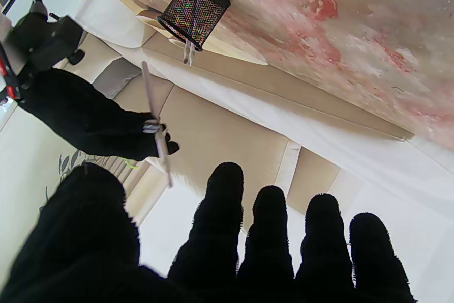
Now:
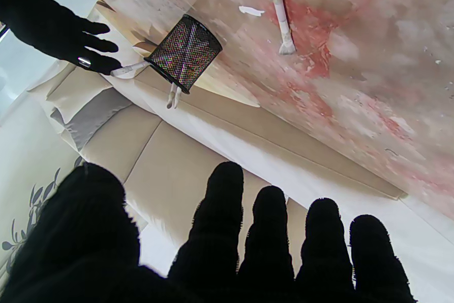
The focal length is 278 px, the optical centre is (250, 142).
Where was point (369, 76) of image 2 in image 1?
[375, 8]
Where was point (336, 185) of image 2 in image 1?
[346, 131]
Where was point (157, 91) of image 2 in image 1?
[166, 57]
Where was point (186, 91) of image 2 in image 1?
[199, 48]
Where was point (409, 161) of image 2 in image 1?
[414, 96]
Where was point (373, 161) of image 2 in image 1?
[380, 104]
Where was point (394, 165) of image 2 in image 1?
[400, 104]
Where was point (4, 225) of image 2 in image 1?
[37, 191]
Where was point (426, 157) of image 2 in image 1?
[430, 88]
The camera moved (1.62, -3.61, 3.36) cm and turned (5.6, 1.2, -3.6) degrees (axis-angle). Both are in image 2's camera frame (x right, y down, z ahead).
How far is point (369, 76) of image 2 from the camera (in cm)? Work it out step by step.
Match in image 1: (375, 8)
Lens distortion: small
Corrected for the turn = (375, 8) rotated by (-5.6, -1.2, 3.6) degrees = (370, 48)
Shift in y = 48 - 76 = -28 px
Pixels from centre = 48 - 142 = -94 px
Depth = (focal length · move down - pixels from centre · move ahead) / shift = (278 · (-3.61) - (-94) · 3.36) / (-28) = (-1003.58 - (-315.84)) / (-28) = -687.74 / (-28) = 24.6 cm
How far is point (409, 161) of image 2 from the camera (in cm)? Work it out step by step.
Match in image 1: (414, 96)
Lens distortion: small
Corrected for the turn = (414, 96) rotated by (-5.6, -1.2, 3.6) degrees = (406, 134)
Shift in y = 134 - 161 = -27 px
Pixels from centre = 134 - 142 = -8 px
Depth = (focal length · move down - pixels from centre · move ahead) / shift = (278 · (-3.61) - (-8) · 3.36) / (-27) = (-1003.58 - (-26.88)) / (-27) = -976.7 / (-27) = 36.2 cm
